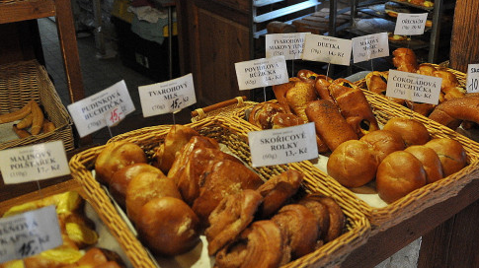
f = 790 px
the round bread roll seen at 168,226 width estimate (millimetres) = 88
